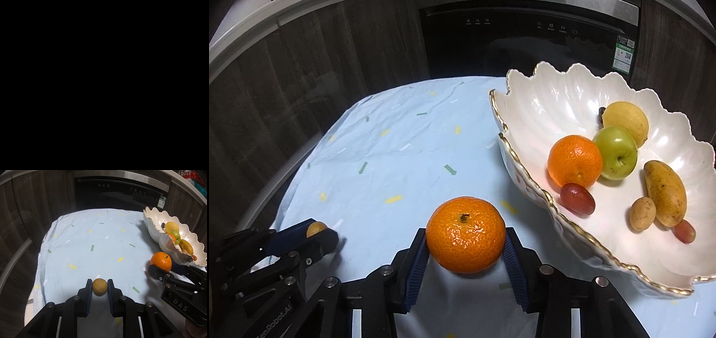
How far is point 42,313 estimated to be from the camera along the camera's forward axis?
0.05 meters

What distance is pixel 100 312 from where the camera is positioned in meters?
0.10

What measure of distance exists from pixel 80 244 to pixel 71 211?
1.676 feet

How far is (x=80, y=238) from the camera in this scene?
0.667 feet

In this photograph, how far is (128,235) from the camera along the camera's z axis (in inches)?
9.02

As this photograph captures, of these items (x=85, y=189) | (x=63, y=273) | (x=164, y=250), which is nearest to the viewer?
(x=63, y=273)

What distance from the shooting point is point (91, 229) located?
23.2 cm

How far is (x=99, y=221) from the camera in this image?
265 mm

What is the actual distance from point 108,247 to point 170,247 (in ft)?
0.46

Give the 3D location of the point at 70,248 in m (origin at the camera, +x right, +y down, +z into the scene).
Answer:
(-0.070, -0.013, 0.179)

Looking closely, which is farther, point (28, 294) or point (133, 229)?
point (28, 294)

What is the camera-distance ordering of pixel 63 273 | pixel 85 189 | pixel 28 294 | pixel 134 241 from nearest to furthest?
pixel 63 273 < pixel 134 241 < pixel 28 294 < pixel 85 189

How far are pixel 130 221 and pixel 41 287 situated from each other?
12.61 inches

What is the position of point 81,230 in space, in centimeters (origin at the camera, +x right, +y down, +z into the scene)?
(-6.0, -6.5, 22.5)

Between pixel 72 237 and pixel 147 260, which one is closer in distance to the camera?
pixel 147 260

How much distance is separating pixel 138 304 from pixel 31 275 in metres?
0.49

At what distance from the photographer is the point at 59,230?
21.9 cm

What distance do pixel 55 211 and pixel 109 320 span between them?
55.8 cm

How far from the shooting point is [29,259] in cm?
31.1

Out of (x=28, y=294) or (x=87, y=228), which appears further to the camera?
(x=28, y=294)

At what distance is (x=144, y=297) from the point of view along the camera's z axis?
122 mm

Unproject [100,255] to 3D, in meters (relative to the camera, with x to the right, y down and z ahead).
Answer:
(-0.006, 0.002, 0.174)

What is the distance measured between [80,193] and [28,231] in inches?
15.91
